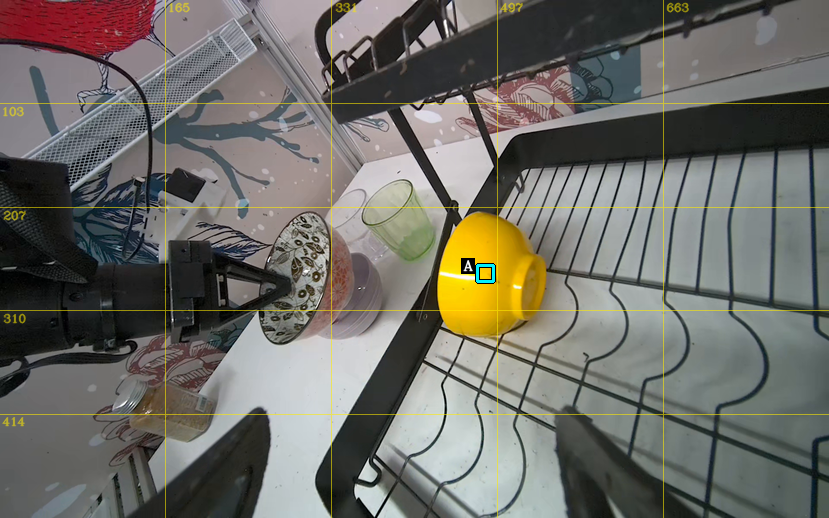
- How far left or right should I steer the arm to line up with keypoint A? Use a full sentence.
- In the left-right direction, keypoint A is displaced from the claw by 2.3 inches to the right.
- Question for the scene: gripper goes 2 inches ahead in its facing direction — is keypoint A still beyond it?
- yes
